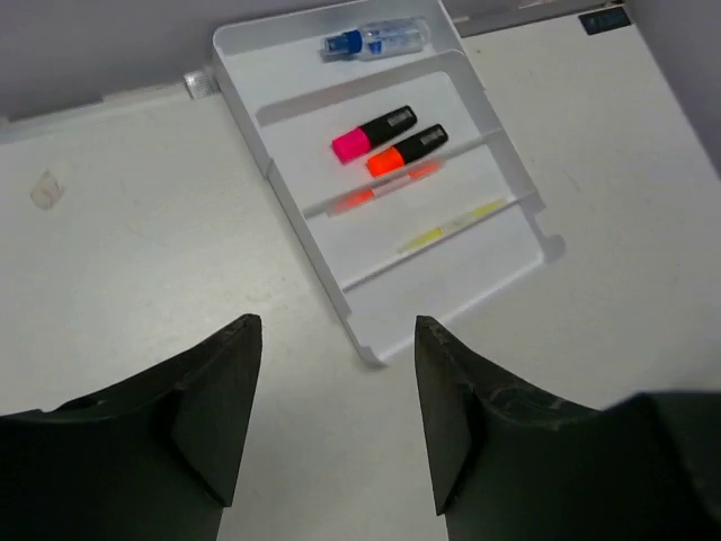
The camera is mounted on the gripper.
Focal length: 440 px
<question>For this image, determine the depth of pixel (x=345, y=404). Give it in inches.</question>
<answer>In this image, the depth of pixel (x=345, y=404) is roughly 16.2 inches.</answer>
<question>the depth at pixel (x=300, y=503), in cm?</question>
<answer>From where the picture was taken, pixel (x=300, y=503) is about 38.0 centimeters away.</answer>
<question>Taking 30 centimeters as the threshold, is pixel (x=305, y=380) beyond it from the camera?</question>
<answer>yep</answer>
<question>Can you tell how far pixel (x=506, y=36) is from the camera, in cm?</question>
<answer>Seen from the camera, pixel (x=506, y=36) lies at a depth of 58.5 centimeters.</answer>
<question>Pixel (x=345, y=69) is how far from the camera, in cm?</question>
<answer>Pixel (x=345, y=69) is at a depth of 48.6 centimeters.</answer>
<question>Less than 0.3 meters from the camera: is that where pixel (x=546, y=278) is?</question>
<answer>nope</answer>
